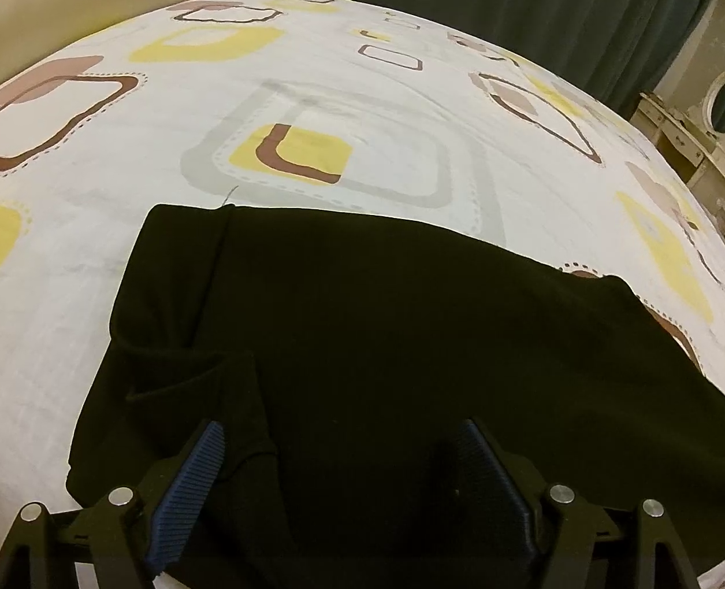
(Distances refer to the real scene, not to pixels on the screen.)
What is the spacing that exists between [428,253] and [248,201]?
113 millimetres

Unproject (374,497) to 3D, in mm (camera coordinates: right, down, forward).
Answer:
(5, 74, 116)

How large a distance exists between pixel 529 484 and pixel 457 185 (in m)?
0.25

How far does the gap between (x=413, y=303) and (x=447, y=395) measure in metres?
0.04

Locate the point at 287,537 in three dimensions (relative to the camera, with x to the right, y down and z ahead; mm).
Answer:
(-25, 84, 100)

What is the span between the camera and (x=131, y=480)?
96 millimetres

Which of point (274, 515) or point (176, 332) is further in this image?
point (176, 332)

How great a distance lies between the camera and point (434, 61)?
1.802 ft

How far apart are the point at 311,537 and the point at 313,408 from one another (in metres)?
0.05

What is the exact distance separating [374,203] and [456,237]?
6.7 centimetres

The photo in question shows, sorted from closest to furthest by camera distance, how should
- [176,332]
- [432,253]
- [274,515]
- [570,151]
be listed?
[274,515]
[176,332]
[432,253]
[570,151]

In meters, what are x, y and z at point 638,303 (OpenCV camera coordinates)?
(0.220, 0.001, 0.220)

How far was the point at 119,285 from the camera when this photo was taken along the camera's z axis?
0.15m

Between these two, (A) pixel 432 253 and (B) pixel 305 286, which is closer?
(B) pixel 305 286

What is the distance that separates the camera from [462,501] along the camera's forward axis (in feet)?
0.39

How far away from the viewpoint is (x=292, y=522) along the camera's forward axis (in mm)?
104

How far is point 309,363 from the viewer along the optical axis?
14.1 centimetres

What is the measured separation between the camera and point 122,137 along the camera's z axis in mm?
227

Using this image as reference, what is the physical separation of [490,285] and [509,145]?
0.910 ft

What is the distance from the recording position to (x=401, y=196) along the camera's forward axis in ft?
0.80

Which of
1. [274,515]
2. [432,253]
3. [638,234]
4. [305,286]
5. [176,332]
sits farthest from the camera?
[638,234]

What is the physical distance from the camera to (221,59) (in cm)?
36.6

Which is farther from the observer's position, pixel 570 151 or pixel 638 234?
pixel 570 151
